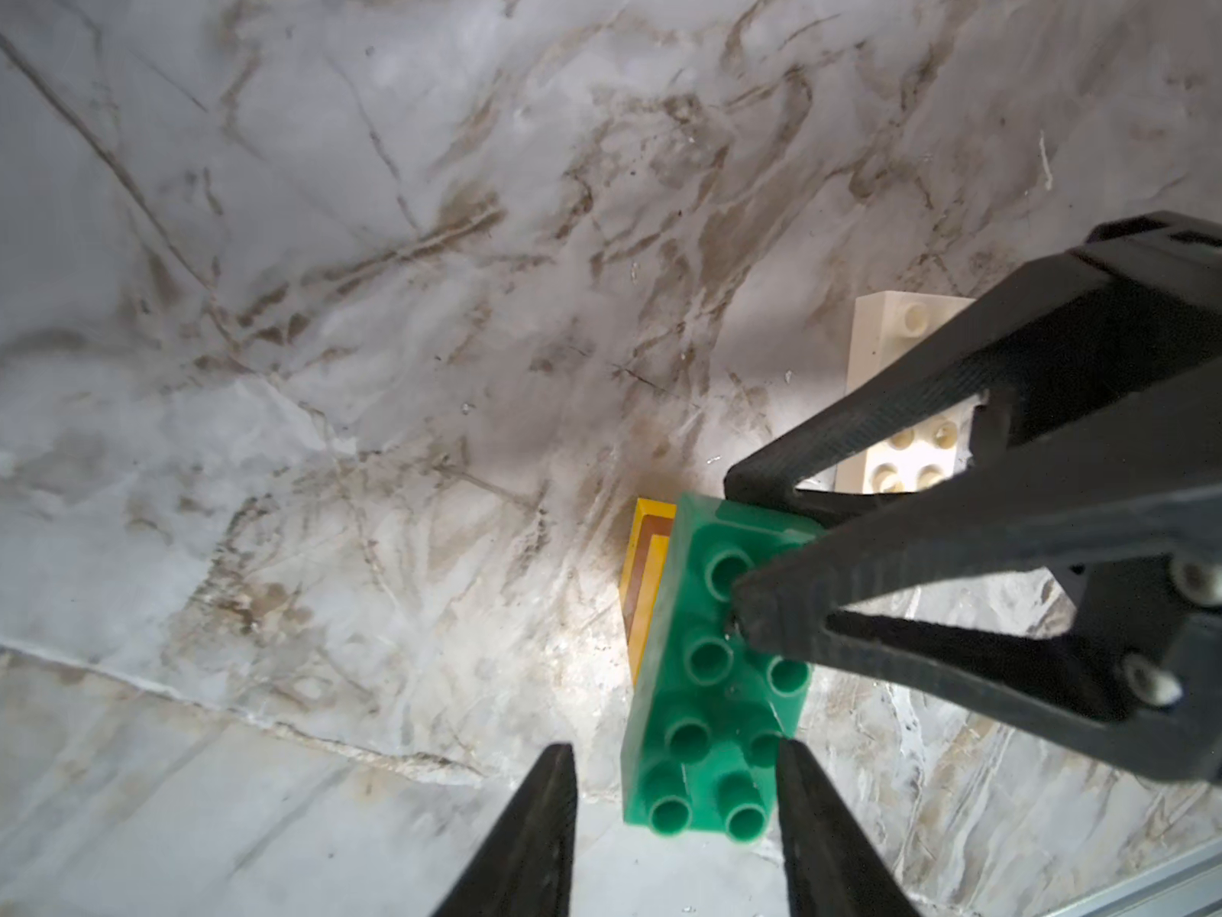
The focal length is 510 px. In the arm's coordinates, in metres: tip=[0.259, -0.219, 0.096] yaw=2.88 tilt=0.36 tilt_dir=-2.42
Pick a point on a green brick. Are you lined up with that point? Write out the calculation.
Green brick: pixel (717, 674)
Going straight down, the gripper lands at: (675, 753)
Gap right in the picture ≈ 0.008 m
Gap up in the picture ≈ 0.014 m
Picture right, in the arm's axes = (cos(yaw), sin(yaw)) = (cos(2.88), sin(2.88)) = (-0.966, 0.259)
Picture up, in the arm's axes = (-sin(yaw), cos(yaw)) = (-0.259, -0.966)
Move = gap right × picture right + gap up × picture up = 0.008 × (-0.966, 0.259) + 0.014 × (-0.259, -0.966) = (-0.011, -0.011) m
New position = tip + move = (0.259, -0.219) + (-0.011, -0.011) = (0.248, -0.230) m
Length of the move = √((-0.011)² + (-0.011)²) = 0.016 m
Lined up (within 0.02 m)? 0.016 < 0.02, so yes
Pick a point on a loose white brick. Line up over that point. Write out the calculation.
Loose white brick: pixel (875, 340)
Going straight down, the gripper lands at: (675, 753)
Gap right in the picture ≈ 0.076 m
Gap up in the picture ≈ 0.077 m
Picture right, in the arm's axes = (cos(yaw), sin(yaw)) = (cos(2.88), sin(2.88)) = (-0.966, 0.259)
Picture up, in the arm's axes = (-sin(yaw), cos(yaw)) = (-0.259, -0.966)
Move = gap right × picture right + gap up × picture up = 0.076 × (-0.966, 0.259) + 0.077 × (-0.259, -0.966) = (-0.093, -0.055) m
New position = tip + move = (0.259, -0.219) + (-0.093, -0.055) = (0.166, -0.274) m
Length of the move = √((-0.093)² + (-0.055)²) = 0.108 m
Lined up before the move (within 0.02 m)? 0.108 ≥ 0.02, so no
